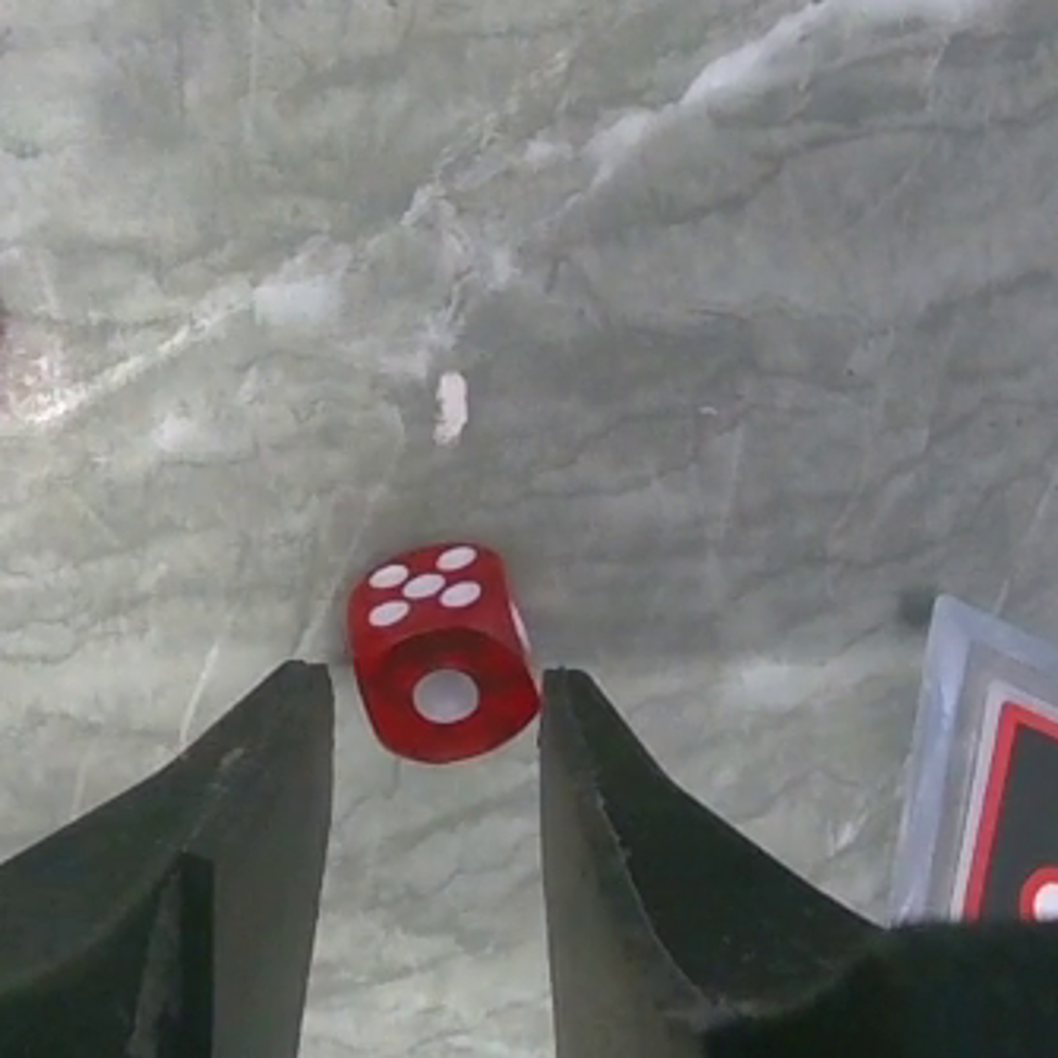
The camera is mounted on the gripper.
the die located at <440, 652>_width	1.8 cm
measured distance the die located at <440, 652> to the bench located at <1012, 150>	7.7 cm
the die located at <440, 652> depth value	14.3 cm
